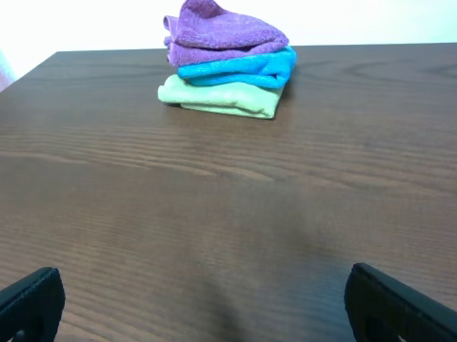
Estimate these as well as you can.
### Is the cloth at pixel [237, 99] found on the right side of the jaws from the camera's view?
Yes

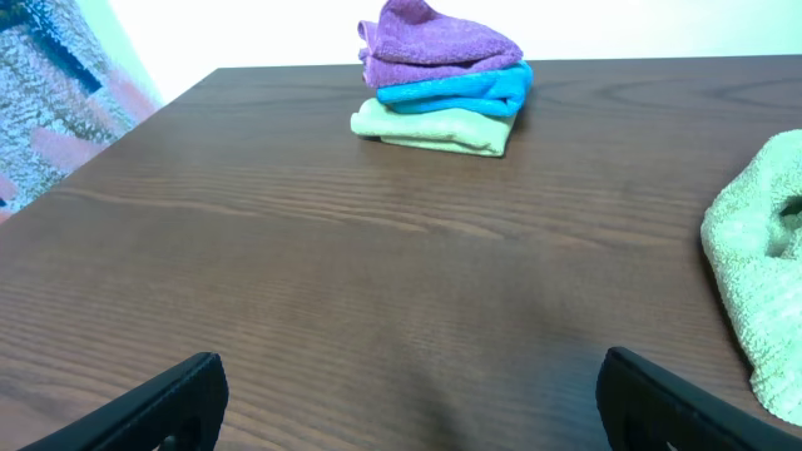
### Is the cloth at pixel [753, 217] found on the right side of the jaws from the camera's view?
Yes

